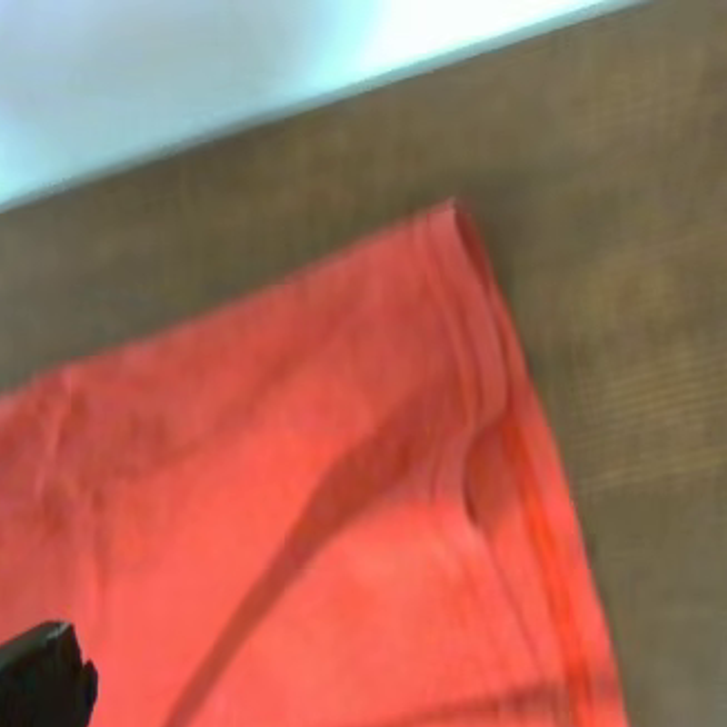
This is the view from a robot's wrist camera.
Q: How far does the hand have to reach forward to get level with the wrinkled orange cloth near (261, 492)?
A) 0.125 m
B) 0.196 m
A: A
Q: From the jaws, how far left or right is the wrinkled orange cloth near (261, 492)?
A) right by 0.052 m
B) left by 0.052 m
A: B
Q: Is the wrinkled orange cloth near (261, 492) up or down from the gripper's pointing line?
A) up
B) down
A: B
